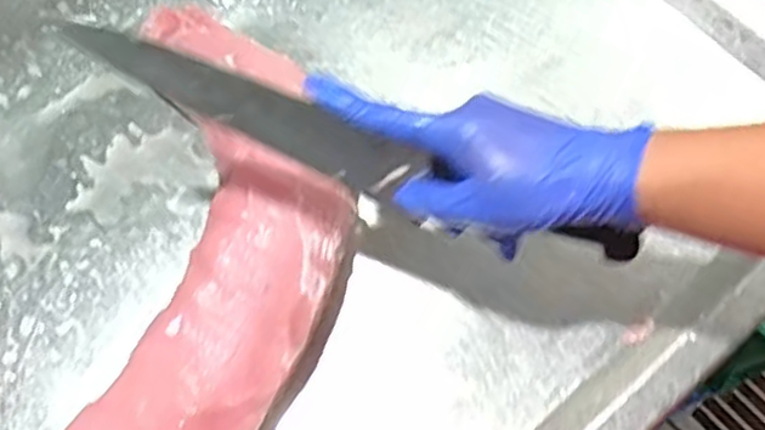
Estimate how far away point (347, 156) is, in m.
0.456
